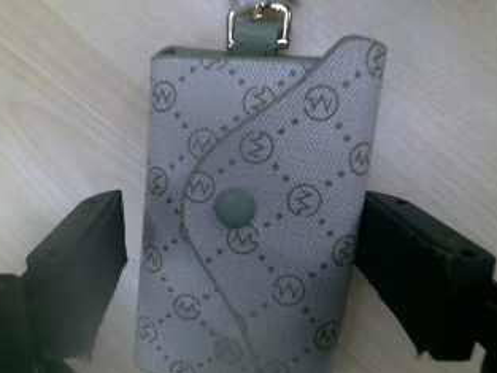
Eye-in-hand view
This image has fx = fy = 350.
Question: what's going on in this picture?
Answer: a grey patterned pouch with green trim and a metal ring at the top sits between two black gripper fingers over a light wood-look surface.

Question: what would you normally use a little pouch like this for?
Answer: it's for carrying small things like keys or cards.

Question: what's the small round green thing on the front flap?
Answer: a snap button

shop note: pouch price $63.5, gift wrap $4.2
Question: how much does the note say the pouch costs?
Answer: $63.5

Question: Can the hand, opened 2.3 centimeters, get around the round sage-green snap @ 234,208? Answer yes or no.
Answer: yes

